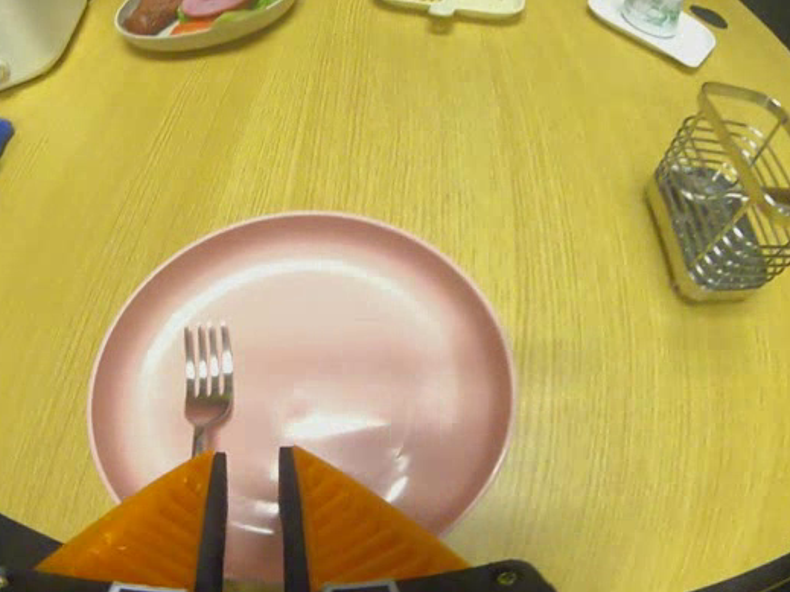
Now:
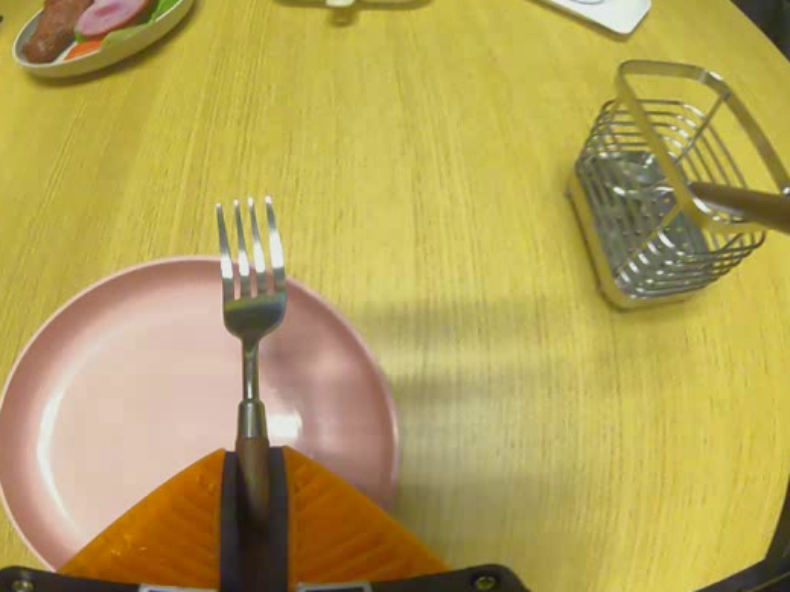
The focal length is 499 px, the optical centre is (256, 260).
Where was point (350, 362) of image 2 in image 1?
[472, 327]
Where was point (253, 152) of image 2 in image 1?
[364, 136]
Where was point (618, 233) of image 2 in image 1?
[688, 235]
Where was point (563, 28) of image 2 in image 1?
[639, 56]
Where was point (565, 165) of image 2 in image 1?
[643, 173]
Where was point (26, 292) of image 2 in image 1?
[126, 246]
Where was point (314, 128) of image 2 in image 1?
[421, 120]
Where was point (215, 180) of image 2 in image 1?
[326, 157]
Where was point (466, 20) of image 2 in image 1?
[553, 41]
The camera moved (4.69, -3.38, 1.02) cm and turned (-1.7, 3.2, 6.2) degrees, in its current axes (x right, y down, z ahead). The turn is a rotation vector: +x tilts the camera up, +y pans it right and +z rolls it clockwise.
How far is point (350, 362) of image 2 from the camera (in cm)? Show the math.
Same point in image 1: (472, 327)
Lens distortion: too large to triangulate
Depth ≈ 21.5 cm
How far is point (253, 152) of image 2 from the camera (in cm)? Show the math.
Same point in image 1: (364, 136)
Lens distortion: too large to triangulate
Depth ≈ 32.0 cm
